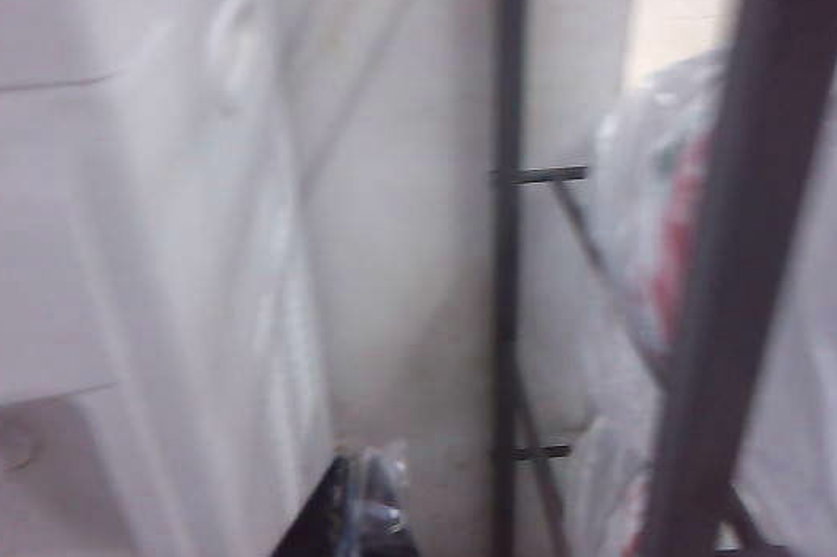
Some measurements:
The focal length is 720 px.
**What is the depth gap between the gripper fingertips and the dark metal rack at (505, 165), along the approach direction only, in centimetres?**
39.9 cm

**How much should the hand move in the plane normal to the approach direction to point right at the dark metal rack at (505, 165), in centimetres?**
6.5 cm to the right; 19.0 cm down

